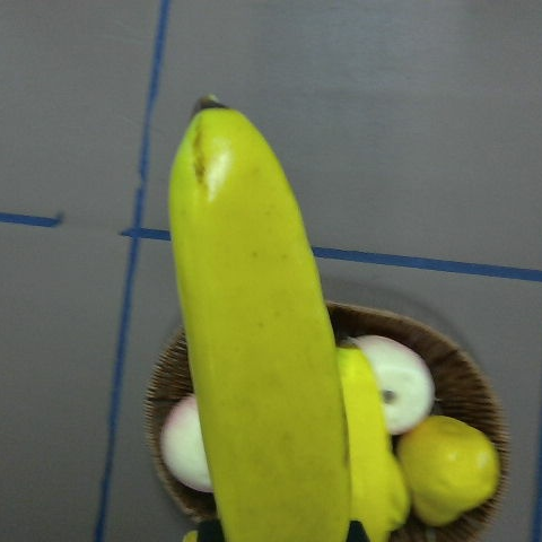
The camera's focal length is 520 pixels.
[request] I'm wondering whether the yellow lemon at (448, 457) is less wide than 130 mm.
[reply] Yes
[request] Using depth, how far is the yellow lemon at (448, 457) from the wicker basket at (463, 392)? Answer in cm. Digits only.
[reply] 7.2
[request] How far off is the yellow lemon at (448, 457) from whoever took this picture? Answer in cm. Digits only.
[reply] 40.0
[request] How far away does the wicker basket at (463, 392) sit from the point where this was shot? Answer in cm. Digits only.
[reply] 45.0
